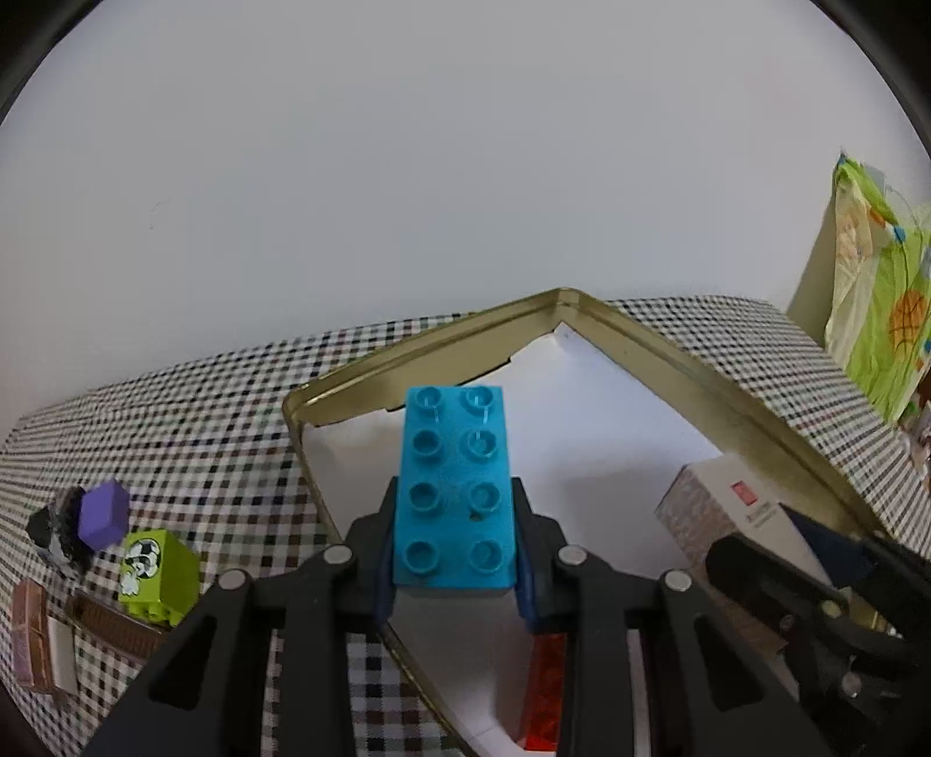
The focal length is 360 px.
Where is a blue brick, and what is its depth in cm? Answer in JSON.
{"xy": [454, 513], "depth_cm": 8.4}
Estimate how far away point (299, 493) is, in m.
0.168
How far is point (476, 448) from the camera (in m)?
0.094
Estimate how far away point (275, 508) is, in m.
0.161
